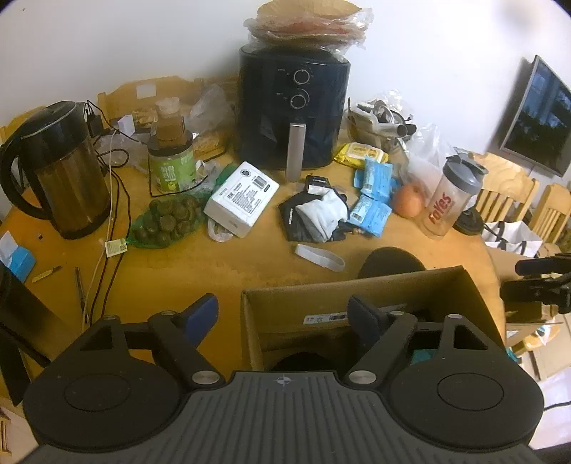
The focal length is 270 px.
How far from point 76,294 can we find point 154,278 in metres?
0.15

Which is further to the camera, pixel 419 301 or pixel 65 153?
pixel 65 153

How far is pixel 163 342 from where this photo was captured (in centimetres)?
7.1

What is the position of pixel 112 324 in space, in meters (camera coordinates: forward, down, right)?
(0.080, 0.033, -0.063)

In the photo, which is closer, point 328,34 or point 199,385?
point 199,385

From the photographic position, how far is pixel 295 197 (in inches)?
20.28

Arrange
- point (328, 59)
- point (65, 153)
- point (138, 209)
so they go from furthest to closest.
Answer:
point (138, 209), point (328, 59), point (65, 153)

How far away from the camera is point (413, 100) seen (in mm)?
825

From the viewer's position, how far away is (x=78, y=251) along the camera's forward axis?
39.9 cm

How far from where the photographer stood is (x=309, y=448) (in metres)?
0.04

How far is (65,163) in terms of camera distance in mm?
325

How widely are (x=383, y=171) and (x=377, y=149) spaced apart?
0.299 ft

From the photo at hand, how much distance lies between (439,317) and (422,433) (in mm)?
306

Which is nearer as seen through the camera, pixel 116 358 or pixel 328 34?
pixel 116 358

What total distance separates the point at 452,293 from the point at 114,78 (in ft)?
3.47

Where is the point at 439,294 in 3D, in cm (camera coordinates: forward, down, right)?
(28.0, 7.1, 19.1)

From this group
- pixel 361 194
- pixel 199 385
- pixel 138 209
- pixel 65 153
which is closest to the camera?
pixel 199 385

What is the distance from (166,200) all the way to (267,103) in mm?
267

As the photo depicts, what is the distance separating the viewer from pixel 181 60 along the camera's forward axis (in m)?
0.66

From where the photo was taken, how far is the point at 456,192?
0.41 metres

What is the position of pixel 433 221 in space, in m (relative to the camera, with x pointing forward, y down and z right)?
(0.488, -0.031, 0.312)

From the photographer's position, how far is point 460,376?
0.05 meters

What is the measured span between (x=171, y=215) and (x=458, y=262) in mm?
572
